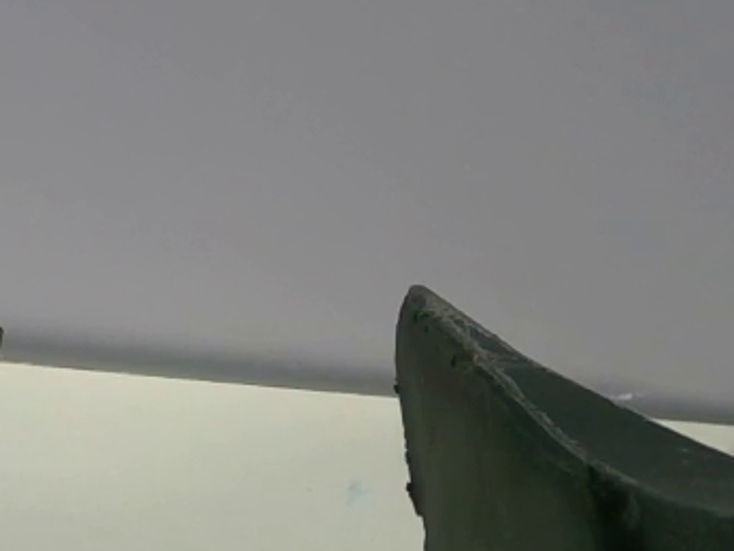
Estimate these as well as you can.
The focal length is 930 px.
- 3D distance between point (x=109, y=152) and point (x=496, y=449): 438 mm
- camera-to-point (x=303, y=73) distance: 479 mm
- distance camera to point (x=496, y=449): 95 mm
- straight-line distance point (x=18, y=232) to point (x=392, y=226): 225 mm
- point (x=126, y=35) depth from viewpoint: 447 mm
